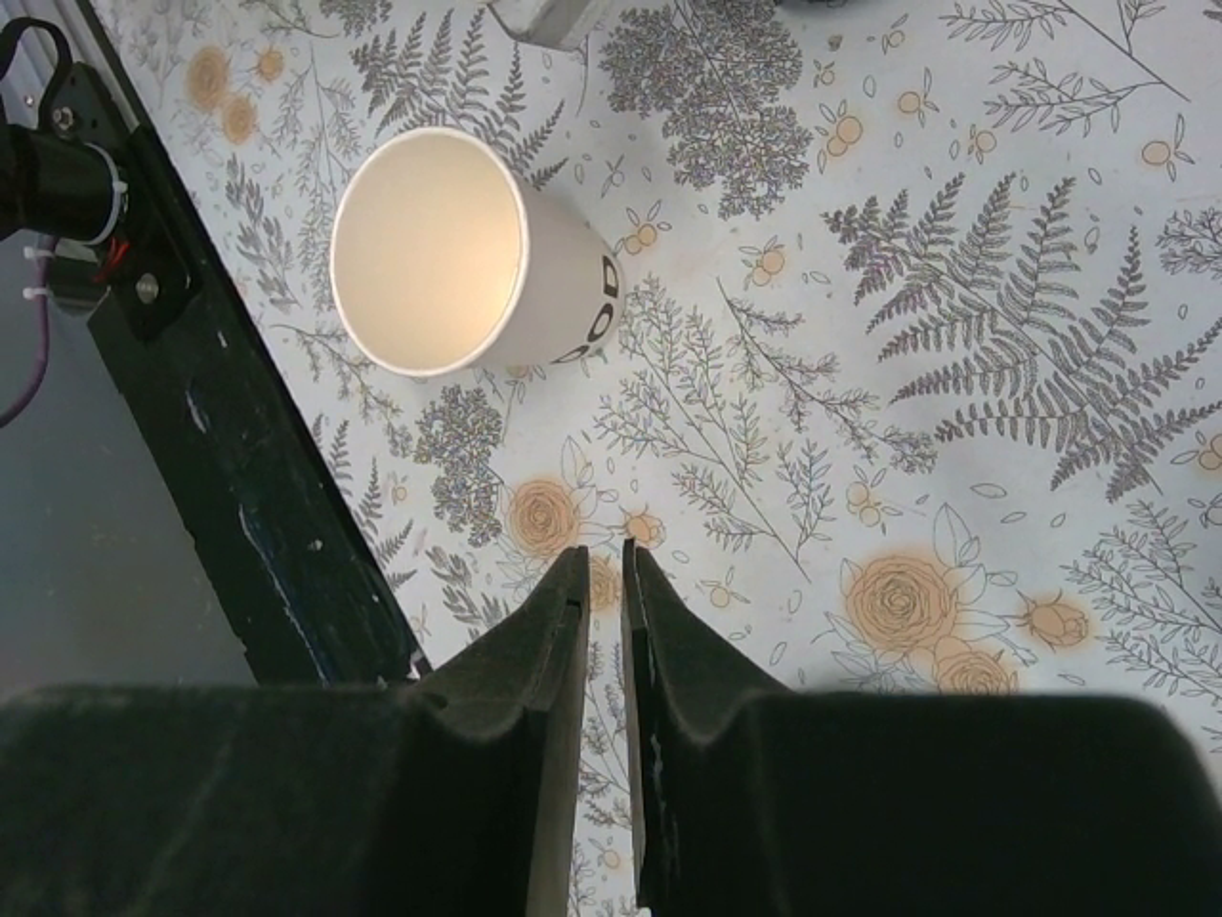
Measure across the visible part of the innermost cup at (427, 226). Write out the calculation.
True span ≈ 8.6 cm
Edges: (427, 128), (427, 373)
Span in the image = 373 - 128 = 245 px
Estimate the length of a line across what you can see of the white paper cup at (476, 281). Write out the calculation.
True span ≈ 8.0 cm
Edges: (461, 132), (485, 364)
Span in the image = sqrt((485 - 461)^2 + (364 - 132)^2) = 233 px
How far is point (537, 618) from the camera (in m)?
0.10
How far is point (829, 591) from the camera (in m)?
0.32
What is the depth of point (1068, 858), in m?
0.03
